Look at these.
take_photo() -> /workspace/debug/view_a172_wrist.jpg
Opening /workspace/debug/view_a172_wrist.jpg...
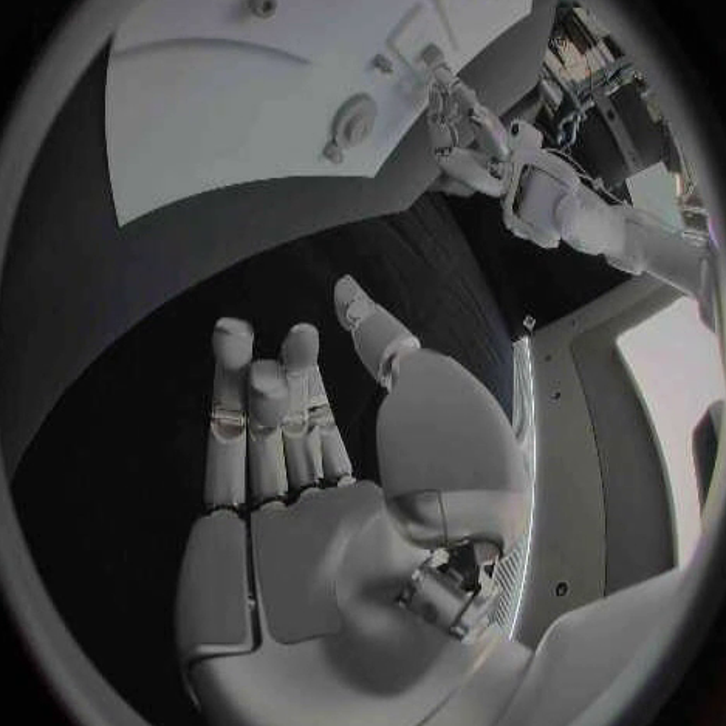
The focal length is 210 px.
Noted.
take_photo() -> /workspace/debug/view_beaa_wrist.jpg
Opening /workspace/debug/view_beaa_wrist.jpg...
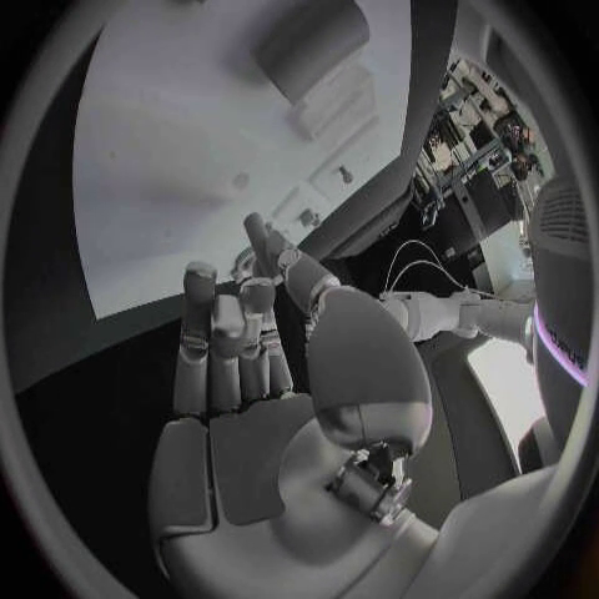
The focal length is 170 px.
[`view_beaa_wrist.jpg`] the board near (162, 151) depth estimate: 6.6 cm
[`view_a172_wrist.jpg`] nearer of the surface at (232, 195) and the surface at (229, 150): the surface at (229, 150)
